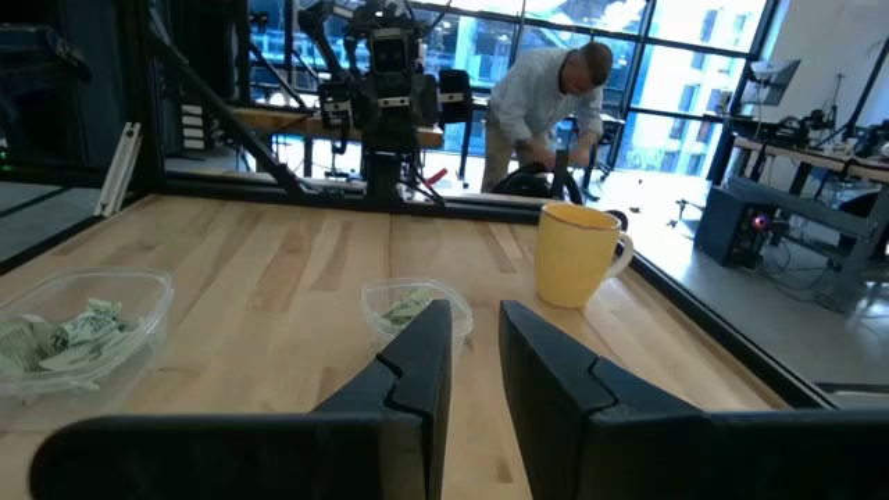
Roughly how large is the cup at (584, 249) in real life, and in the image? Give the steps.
Real size ≈ 11.4 cm
Endpoints: (578, 307), (589, 209)
Size in pixels = sqrt((589 - 578)^2 + (307 - 209)^2) = 99 px
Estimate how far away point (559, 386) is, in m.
0.068
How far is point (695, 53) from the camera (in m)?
4.412
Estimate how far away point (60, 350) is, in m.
0.304
